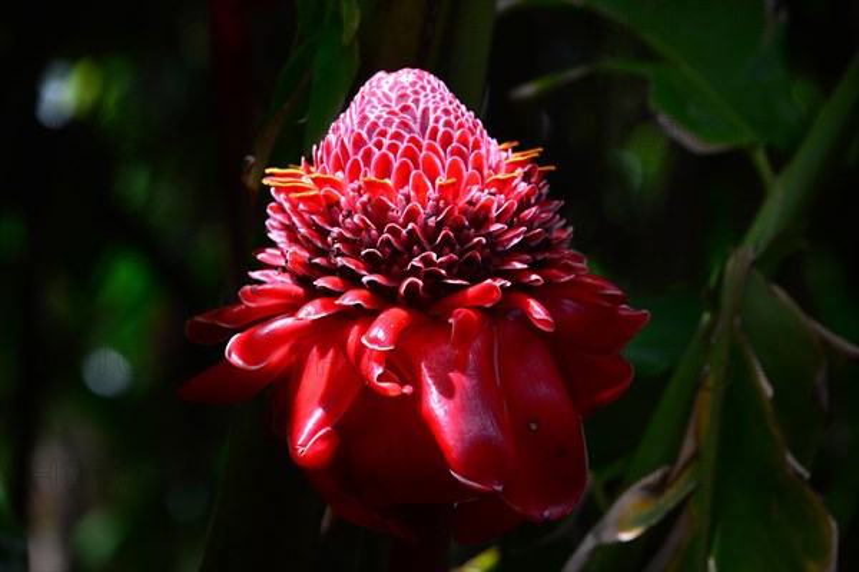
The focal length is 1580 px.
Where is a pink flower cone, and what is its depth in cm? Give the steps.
Pixel: (425, 322)
Opposite edges: (352, 103), (494, 532)
Apparent size = sqrt((494 - 352)^2 + (532 - 103)^2) = 452 px
Actual size: about 13.5 cm
Depth = focal length * actual size / apparent size = 1580 * 13.5 / 452 = 47.2 cm
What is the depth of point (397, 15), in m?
0.572
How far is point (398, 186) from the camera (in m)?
0.479
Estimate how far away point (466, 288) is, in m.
0.472
